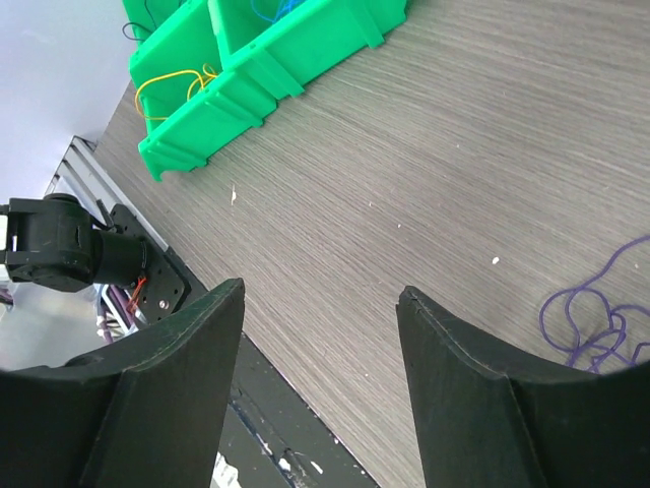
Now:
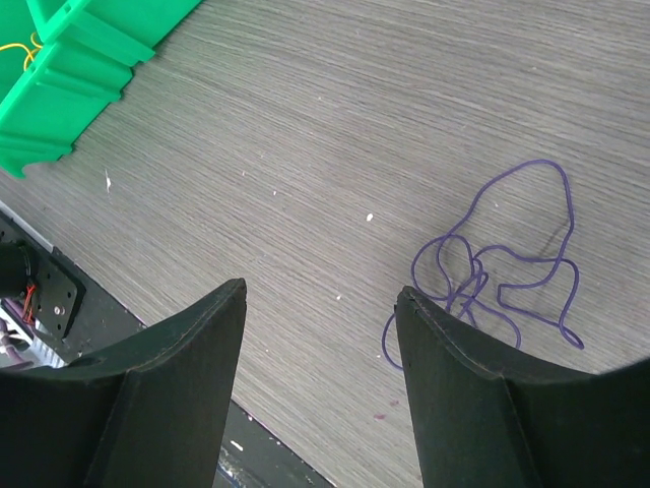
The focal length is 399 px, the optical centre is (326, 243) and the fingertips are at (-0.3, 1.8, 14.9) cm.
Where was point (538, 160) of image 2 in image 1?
out of view
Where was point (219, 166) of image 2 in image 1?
[347, 194]
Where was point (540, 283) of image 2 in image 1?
out of view
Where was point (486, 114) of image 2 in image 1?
[633, 178]
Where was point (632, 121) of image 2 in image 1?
out of view
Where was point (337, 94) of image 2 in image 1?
[476, 144]
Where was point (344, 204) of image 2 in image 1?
[470, 245]
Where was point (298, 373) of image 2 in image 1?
[396, 403]
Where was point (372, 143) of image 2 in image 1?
[506, 192]
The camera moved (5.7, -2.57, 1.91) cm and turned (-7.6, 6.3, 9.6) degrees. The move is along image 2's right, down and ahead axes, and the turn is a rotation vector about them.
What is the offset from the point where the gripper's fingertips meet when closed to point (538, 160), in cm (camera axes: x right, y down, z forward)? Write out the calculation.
In image 1: out of view, so can't triangulate
Depth ≈ 21.7 cm
Right of the camera ≈ 11.7 cm
Down from the camera ≈ -4.6 cm
Offset = (right, down, depth) − fingertips = (11.7, -4.6, 21.7) − (-0.3, 1.8, 14.9) = (12.0, -6.4, 6.8) cm
Between the fingers? no
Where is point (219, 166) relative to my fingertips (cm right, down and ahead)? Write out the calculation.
In image 1: (347, 194)
Lens distortion: small
With the camera's turn undone = (347, 194) rotated by (7.6, -6.3, -9.6) degrees = (290, 140)
Parallax in x = 290 − 219 = 71 px
Pixels from centre = 290 − 326 = -36 px
Depth = (focal length × move right − pixels from centre × move ahead) / parallax = (399 × 5.7 − (-36) × 1.91) / 71 = (2274.3 − (-68.76)) / 71 = 2343.06 / 71 = 33.0 cm
Right of the camera = (x − centre x) × depth / focal length = (219 − 326) × 33.0 / 399 = -8.8 cm
Down from the camera = (y − centre y) × depth / focal length = (166 − 243) × 33.0 / 399 = -6.4 cm
Offset = (right, down, depth) − fingertips = (-8.8, -6.4, 33.0) − (-0.3, 1.8, 14.9) = (-8.5, -8.2, 18.1) cm
Between the fingers? no
